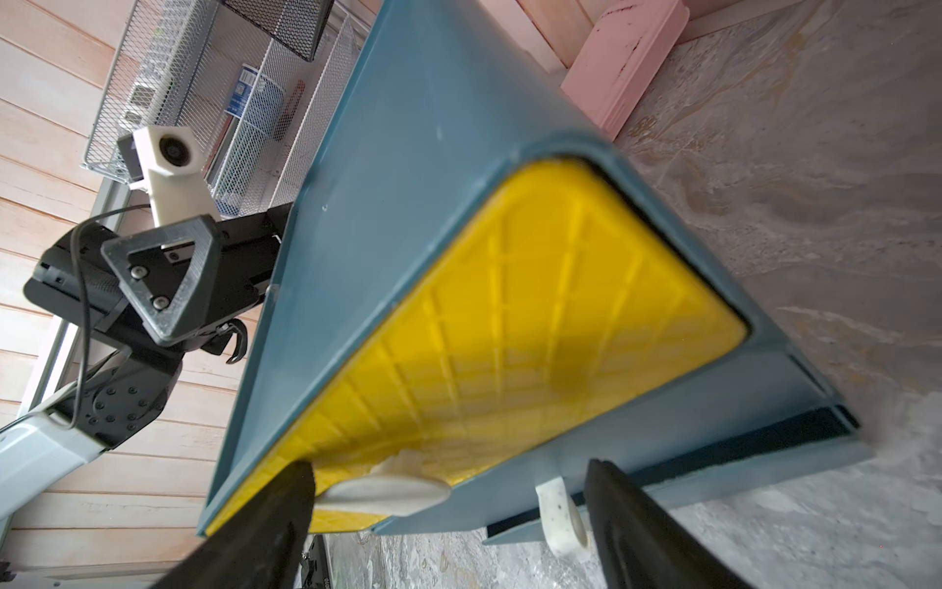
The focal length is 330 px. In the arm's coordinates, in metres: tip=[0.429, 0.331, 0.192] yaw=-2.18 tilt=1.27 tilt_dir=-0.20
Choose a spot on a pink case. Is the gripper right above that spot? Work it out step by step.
Pink case: pixel (636, 31)
Where the gripper would land: (454, 478)
Gap right in the picture ≈ 0.089 m
Gap up in the picture ≈ 0.337 m
Picture right, in the arm's axes = (cos(yaw), sin(yaw)) = (cos(-2.18), sin(-2.18)) = (-0.572, -0.820)
Picture up, in the arm's axes = (-sin(yaw), cos(yaw)) = (0.820, -0.572)
Move = gap right × picture right + gap up × picture up = 0.089 × (-0.572, -0.820) + 0.337 × (0.820, -0.572) = (0.225, -0.266) m
Goal = tip + move = (0.429, 0.331) + (0.225, -0.266) = (0.654, 0.065) m
Distance to move = √(0.225² + (-0.266)²) = 0.348 m
Lined up (within 0.02 m)? 0.348 ≥ 0.02, so no
